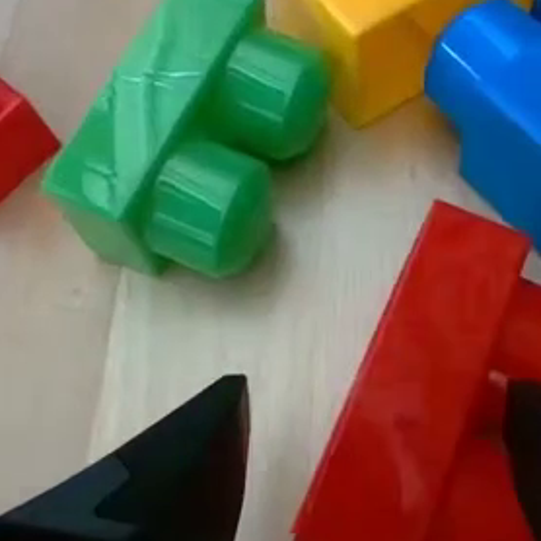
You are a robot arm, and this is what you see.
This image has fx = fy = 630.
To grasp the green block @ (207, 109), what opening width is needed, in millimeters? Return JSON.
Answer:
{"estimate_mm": 37}
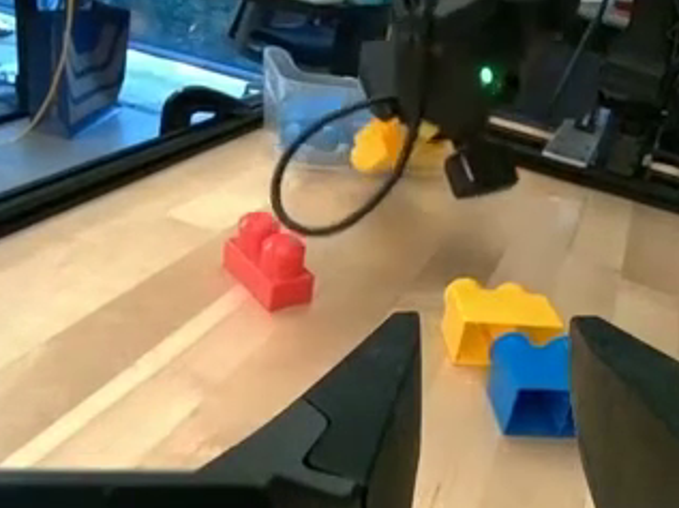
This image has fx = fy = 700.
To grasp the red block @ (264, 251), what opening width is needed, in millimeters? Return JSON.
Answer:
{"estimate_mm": 43}
